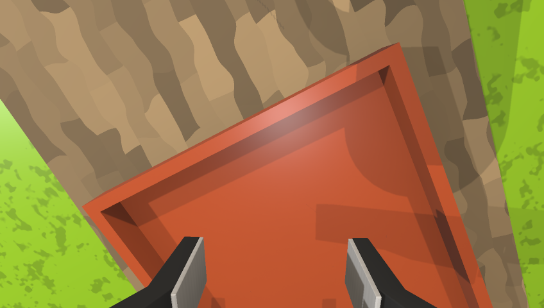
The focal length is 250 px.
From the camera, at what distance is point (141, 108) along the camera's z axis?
14.1 cm

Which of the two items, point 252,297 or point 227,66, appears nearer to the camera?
point 227,66

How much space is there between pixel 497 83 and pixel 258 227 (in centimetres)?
15.4

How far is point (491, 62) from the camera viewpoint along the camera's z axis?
0.433ft

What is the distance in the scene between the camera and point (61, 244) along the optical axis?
168 millimetres

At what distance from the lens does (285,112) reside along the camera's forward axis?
0.398ft

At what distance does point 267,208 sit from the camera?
15.3 cm

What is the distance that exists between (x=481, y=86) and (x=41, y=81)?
0.775 feet

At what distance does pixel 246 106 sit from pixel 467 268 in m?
0.154

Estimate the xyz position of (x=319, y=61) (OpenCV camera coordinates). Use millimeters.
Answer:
(25, -48, 133)

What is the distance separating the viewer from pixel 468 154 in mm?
144

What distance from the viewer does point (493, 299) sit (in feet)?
0.563

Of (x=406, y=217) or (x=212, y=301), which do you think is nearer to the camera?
(x=406, y=217)

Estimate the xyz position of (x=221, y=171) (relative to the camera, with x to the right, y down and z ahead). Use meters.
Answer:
(-0.030, 0.010, 0.147)

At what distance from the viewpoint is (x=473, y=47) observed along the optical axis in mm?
130

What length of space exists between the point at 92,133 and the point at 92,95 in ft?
0.071

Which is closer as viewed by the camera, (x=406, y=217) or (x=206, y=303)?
(x=406, y=217)

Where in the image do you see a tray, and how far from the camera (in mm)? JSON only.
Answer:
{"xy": [305, 199], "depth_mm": 151}
